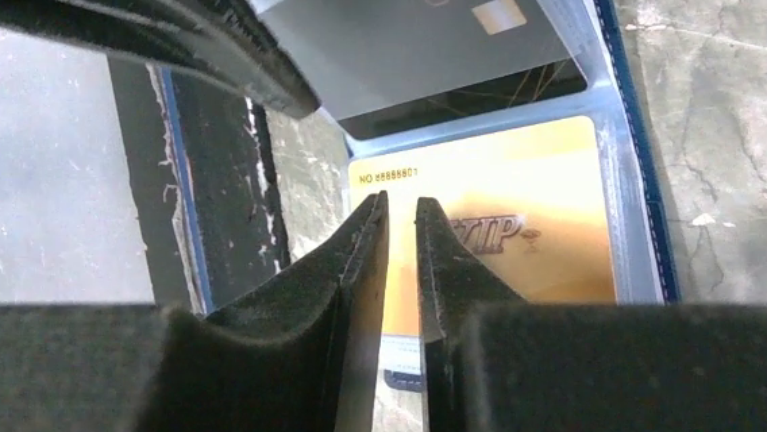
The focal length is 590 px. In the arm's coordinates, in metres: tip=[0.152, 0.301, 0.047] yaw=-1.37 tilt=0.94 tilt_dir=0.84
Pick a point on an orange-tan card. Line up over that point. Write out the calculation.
Orange-tan card: pixel (513, 181)
Where the gripper would land: (481, 181)
Gap right in the image ≈ 0.021 m
Gap up in the image ≈ 0.006 m
Image right, in the arm's axes = (cos(yaw), sin(yaw)) = (cos(-1.37), sin(-1.37)) = (0.199, -0.980)
Image up, in the arm's axes = (-sin(yaw), cos(yaw)) = (0.980, 0.199)
Move = gap right * image right + gap up * image up = 0.021 * (0.199, -0.980) + 0.006 * (0.980, 0.199) = (0.010, -0.019) m
Target = tip + move = (0.152, 0.301) + (0.010, -0.019) = (0.162, 0.282) m
Distance to move = sqrt(0.010^2 + (-0.019)^2) = 0.021 m
Lined up before the move (within 0.02 m)? 0.021 >= 0.02, so no
